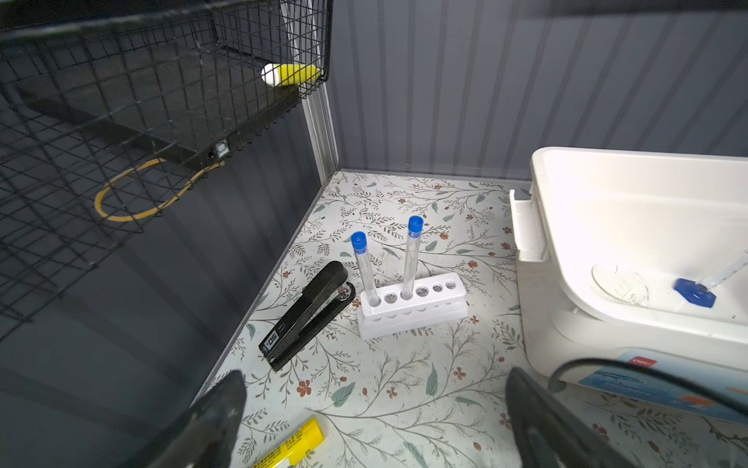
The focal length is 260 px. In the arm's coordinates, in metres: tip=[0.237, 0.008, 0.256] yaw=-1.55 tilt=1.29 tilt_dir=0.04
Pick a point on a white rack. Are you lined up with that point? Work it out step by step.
White rack: at (408, 308)
Going straight down, the gripper lands: below the image
Gap right in the image ~ 0.031 m
Gap up in the image ~ 0.154 m
Image right, in the arm's axes = (cos(yaw), sin(yaw)) = (cos(-1.55), sin(-1.55)) = (0.021, -1.000)
Image up, in the arm's axes = (-sin(yaw), cos(yaw)) = (1.000, 0.021)
Move = gap right * image right + gap up * image up = 0.031 * (0.021, -1.000) + 0.154 * (1.000, 0.021) = (0.155, -0.028) m
New position = tip + move = (0.237, 0.008) + (0.155, -0.028) = (0.392, -0.020) m
Length of the move = sqrt(0.155**2 + (-0.028)**2) = 0.158 m
Lined up (within 0.02 m)? 0.158 >= 0.02, so no
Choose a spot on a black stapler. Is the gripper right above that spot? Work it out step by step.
Black stapler: at (308, 316)
Going straight down, the gripper lands: below the image
Gap right in the image ~ -0.104 m
Gap up in the image ~ 0.156 m
Image right, in the arm's axes = (cos(yaw), sin(yaw)) = (cos(-1.55), sin(-1.55)) = (0.021, -1.000)
Image up, in the arm's axes = (-sin(yaw), cos(yaw)) = (1.000, 0.021)
Move = gap right * image right + gap up * image up = -0.104 * (0.021, -1.000) + 0.156 * (1.000, 0.021) = (0.154, 0.107) m
New position = tip + move = (0.237, 0.008) + (0.154, 0.107) = (0.391, 0.115) m
Length of the move = sqrt(0.154**2 + 0.107**2) = 0.188 m
Lined up (within 0.02 m)? 0.188 >= 0.02, so no
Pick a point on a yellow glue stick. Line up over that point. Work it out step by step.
Yellow glue stick: at (291, 445)
Going straight down, the gripper lands: below the image
Gap right in the image ~ -0.102 m
Gap up in the image ~ 0.026 m
Image right, in the arm's axes = (cos(yaw), sin(yaw)) = (cos(-1.55), sin(-1.55)) = (0.021, -1.000)
Image up, in the arm's axes = (-sin(yaw), cos(yaw)) = (1.000, 0.021)
Move = gap right * image right + gap up * image up = -0.102 * (0.021, -1.000) + 0.026 * (1.000, 0.021) = (0.024, 0.103) m
New position = tip + move = (0.237, 0.008) + (0.024, 0.103) = (0.261, 0.111) m
Length of the move = sqrt(0.024**2 + 0.103**2) = 0.106 m
Lined up to begin with (within 0.02 m)? 0.106 >= 0.02, so no
